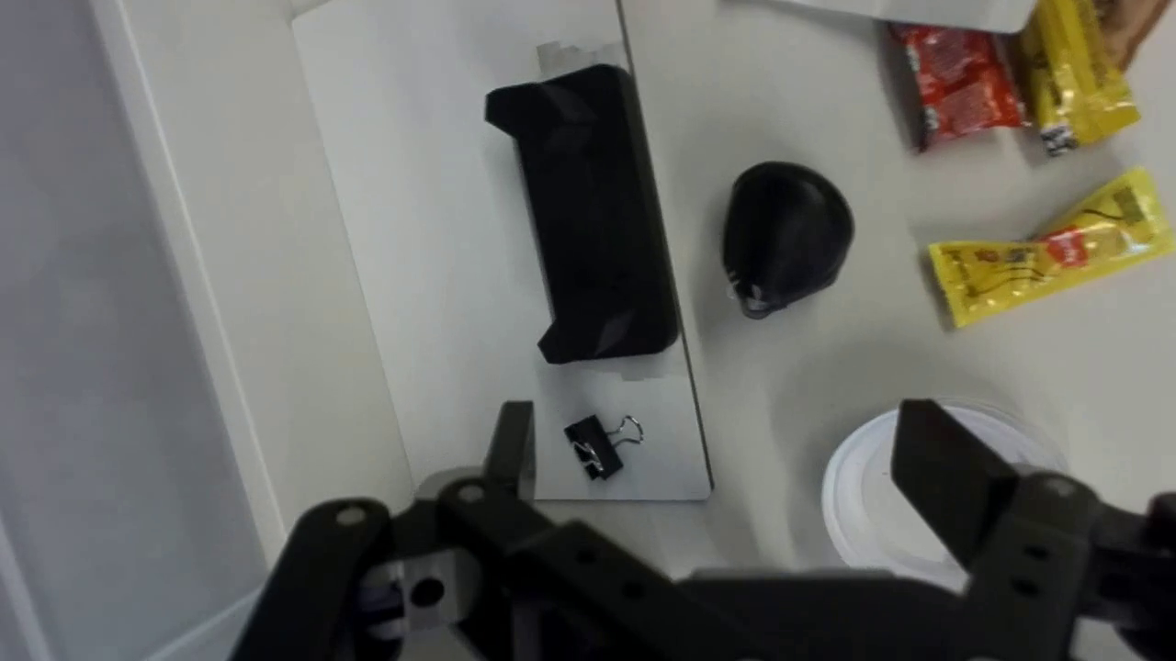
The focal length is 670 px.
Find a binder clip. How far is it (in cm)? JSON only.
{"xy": [593, 443], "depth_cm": 35.6}
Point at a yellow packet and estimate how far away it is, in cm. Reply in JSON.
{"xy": [1076, 85], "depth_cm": 23.9}
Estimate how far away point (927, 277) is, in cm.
28.5
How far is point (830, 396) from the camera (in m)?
0.314
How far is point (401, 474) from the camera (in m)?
0.425
